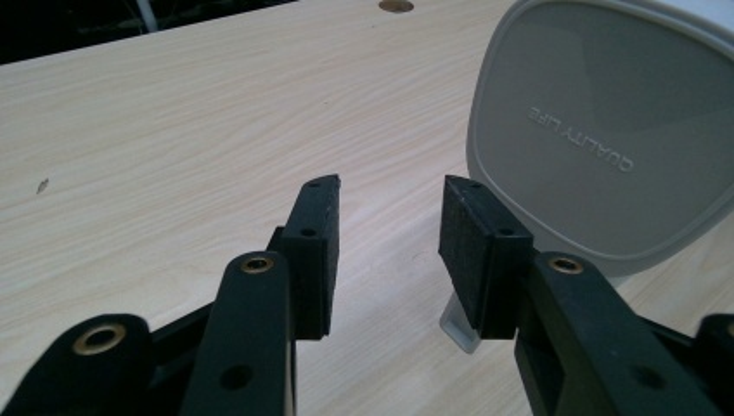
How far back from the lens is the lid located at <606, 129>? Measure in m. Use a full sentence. The z-distance from the camera to the lid located at <606, 129> is 0.100 m.
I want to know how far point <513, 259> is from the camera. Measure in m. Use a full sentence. Point <513, 259> lies at roughly 0.082 m from the camera.
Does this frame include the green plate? No
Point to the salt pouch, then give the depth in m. I don't see any salt pouch in this image.
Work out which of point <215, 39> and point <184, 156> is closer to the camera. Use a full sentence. Looking at point <215, 39> and point <184, 156>, the camera sits closer to point <184, 156>.
